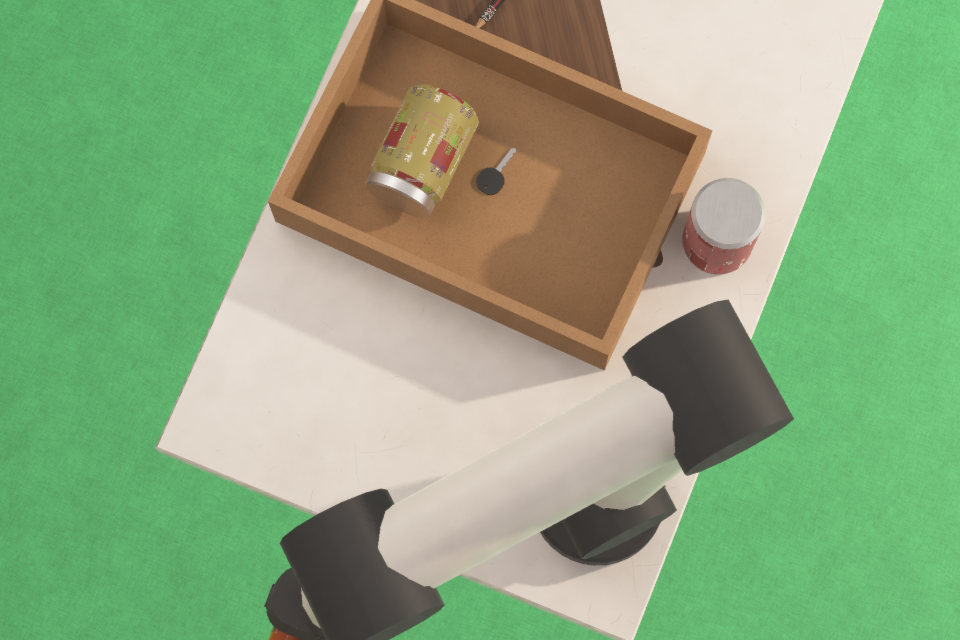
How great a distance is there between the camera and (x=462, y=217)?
2.174m

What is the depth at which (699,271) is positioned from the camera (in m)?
2.161

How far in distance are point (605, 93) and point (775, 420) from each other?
0.553 meters

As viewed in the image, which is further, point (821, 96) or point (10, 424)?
point (10, 424)

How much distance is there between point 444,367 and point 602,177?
26.3 cm

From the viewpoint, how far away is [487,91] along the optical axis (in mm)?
2205

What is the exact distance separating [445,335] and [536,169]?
0.203 metres

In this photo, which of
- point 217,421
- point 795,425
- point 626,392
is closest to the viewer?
point 626,392

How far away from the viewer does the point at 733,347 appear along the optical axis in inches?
66.93

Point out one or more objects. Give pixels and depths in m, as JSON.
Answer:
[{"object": "can", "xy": [723, 225], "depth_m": 2.058}]

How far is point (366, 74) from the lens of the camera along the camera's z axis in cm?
221.1

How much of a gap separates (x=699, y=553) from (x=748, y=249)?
0.940 meters

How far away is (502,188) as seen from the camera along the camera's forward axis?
218.0 cm

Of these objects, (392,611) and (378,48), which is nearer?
(392,611)

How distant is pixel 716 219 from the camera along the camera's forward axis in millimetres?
2060

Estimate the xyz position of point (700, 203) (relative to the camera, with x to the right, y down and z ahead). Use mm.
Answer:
(220, -116, 2064)

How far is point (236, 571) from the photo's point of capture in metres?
2.936

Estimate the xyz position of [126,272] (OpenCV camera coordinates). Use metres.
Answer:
(-0.519, -0.070, 3.038)
